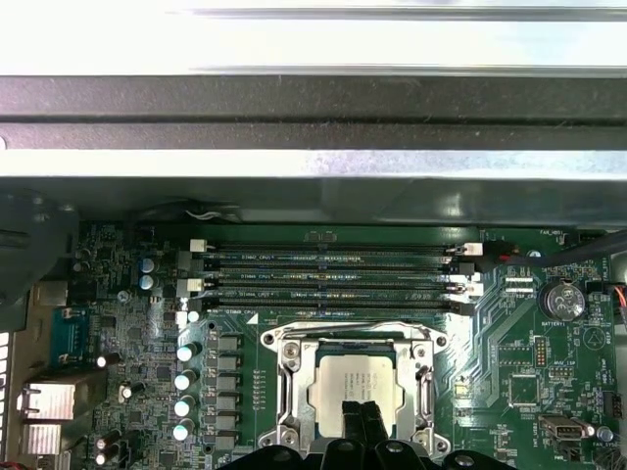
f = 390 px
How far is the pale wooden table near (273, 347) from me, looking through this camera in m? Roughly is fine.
not in this picture
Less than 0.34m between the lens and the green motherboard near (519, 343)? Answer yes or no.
yes
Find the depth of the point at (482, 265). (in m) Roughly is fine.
roughly 0.19m
